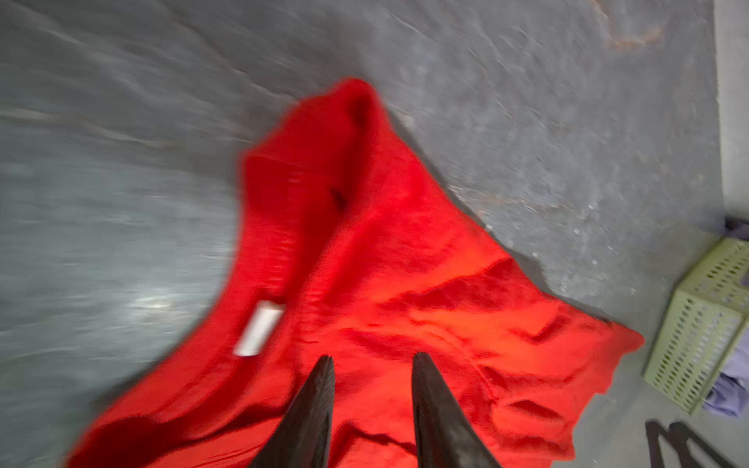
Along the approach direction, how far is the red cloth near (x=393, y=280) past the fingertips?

2.3 in from the fingertips.

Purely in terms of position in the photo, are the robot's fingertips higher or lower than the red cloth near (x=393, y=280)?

In the photo, the robot's fingertips appear lower than the red cloth near (x=393, y=280).

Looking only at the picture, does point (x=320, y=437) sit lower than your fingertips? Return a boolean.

True.

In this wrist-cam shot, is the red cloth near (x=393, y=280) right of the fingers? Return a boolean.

true

